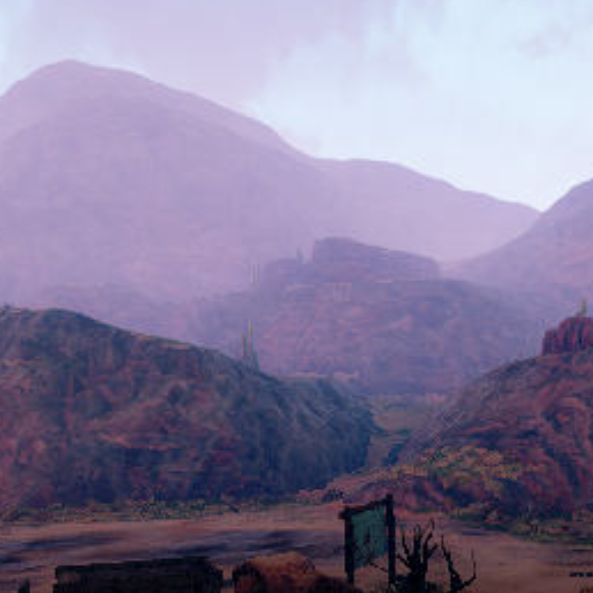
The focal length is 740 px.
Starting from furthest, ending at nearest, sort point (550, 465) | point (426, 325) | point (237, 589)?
point (426, 325) → point (550, 465) → point (237, 589)

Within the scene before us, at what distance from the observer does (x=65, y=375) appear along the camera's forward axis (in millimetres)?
45621

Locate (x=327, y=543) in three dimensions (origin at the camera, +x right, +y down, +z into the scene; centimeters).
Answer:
(110, 863, 2453)

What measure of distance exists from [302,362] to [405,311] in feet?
39.1

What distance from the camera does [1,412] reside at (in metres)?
42.6

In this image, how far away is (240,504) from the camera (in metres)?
37.9

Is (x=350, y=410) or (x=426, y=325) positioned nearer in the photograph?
(x=350, y=410)

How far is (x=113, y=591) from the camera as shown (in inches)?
433

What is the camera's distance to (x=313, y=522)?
99.5 ft

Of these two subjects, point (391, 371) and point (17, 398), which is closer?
point (17, 398)

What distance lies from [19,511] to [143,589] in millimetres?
27736

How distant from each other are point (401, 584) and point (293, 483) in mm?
28531

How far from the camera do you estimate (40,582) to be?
18.8 metres

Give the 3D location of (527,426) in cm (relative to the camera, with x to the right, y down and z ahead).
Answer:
(1147, 658, 3633)

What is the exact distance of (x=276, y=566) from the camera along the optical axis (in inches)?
453

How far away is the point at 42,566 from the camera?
69.8 ft

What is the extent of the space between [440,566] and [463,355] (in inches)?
2128

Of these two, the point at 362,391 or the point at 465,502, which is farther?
the point at 362,391

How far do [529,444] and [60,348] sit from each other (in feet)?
100

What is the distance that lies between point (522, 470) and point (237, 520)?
1312 cm

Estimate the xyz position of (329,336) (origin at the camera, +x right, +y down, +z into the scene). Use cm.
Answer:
(335, 454, 7588)

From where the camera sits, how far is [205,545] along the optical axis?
24669mm

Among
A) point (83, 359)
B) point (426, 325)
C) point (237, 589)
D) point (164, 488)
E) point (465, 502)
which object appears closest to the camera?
point (237, 589)
